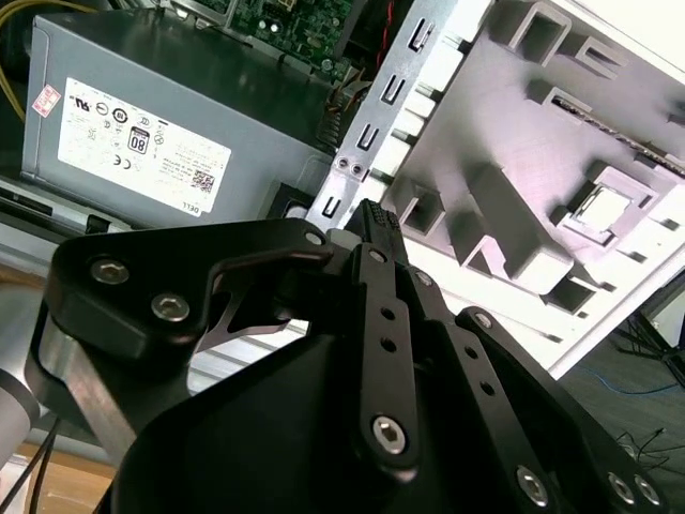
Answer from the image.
The z-distance from the camera to the point at column 358, row 129 is 18 centimeters.
The z-distance from the camera to the point at column 63, row 450 is 79 centimeters.
The z-distance from the camera to the point at column 651, row 369 is 165 centimeters.
The z-distance from the camera to the point at column 652, row 492 is 8 centimeters.
The z-distance from the camera to the point at column 94, row 490 is 85 centimeters.
The z-distance from the camera to the point at column 657, row 174 is 35 centimeters.
The camera is separated from the point at column 660, row 320 by 132 centimeters.
